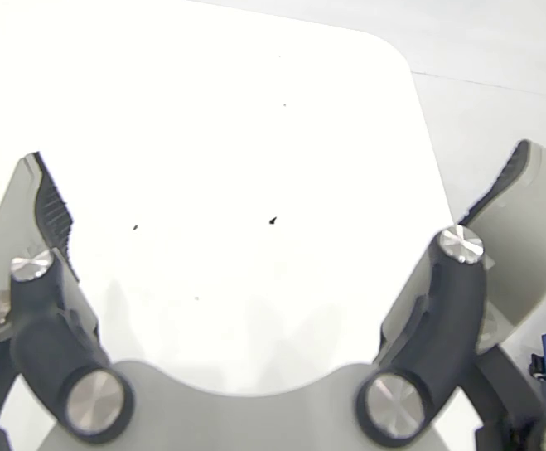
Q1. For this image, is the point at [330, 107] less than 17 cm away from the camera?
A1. no

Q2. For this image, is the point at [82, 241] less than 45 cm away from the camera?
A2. yes

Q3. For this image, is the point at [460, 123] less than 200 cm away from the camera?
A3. yes

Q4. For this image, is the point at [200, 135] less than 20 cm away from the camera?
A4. no

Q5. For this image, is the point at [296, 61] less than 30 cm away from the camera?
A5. no

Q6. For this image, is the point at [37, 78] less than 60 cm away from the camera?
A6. yes

